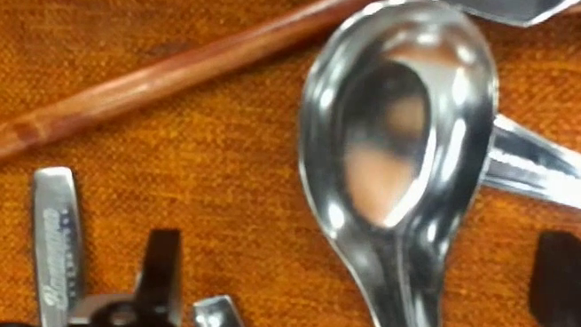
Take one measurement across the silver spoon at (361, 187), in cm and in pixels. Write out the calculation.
True size ≈ 3.6 cm
Opposite edges: (301, 177), (469, 205)
Size in pixels = sqrt((469 - 301)^2 + (205 - 177)^2) = 170 px
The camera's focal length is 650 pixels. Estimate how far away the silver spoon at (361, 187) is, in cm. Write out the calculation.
Distance from the camera = focal length * true size / size in pixels = 650 * 3.6 / 170 = 13.8 cm
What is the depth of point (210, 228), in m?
0.164
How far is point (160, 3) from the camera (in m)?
0.157
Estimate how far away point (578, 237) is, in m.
0.143
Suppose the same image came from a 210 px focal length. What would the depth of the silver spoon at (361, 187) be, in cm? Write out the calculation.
Distance from the camera = focal length * true size / size in pixels = 210 * 3.6 / 170 = 4.4 cm
